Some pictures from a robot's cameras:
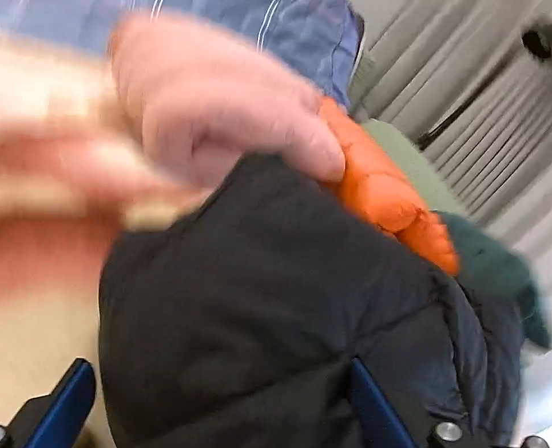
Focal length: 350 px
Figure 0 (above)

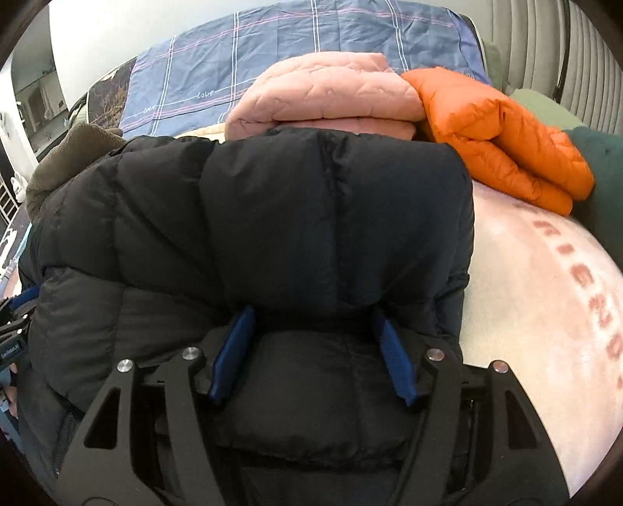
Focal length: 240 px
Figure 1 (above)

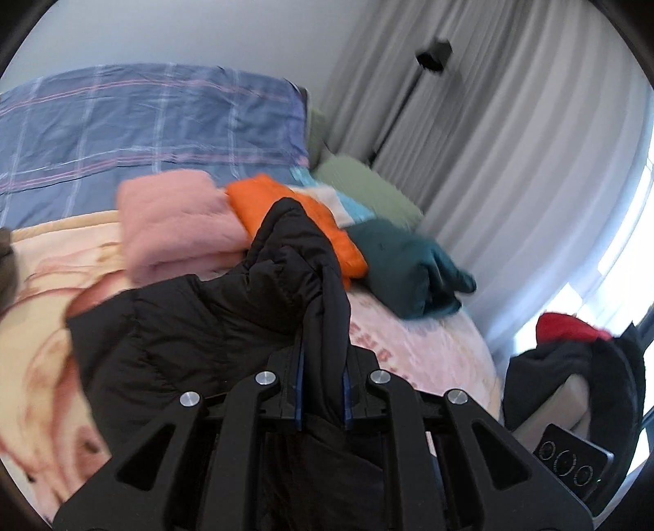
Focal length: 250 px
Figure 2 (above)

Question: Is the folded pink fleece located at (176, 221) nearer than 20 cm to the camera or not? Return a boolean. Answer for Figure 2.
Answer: False

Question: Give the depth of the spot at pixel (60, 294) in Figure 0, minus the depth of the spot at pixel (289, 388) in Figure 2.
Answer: 4.0 cm.

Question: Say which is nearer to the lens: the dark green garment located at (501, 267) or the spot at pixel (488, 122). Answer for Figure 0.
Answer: The dark green garment located at (501, 267).

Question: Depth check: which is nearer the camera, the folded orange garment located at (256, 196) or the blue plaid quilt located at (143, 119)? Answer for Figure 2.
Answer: The folded orange garment.

